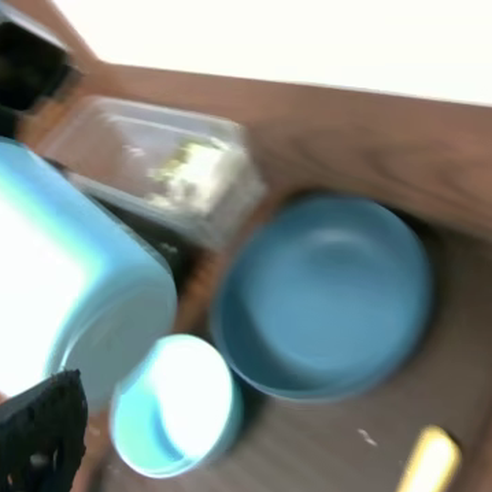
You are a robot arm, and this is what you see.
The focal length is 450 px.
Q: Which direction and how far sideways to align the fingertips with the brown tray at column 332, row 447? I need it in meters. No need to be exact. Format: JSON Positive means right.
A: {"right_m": 0.03}
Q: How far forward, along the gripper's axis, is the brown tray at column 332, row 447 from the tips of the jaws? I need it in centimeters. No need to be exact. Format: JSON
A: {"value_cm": 20}
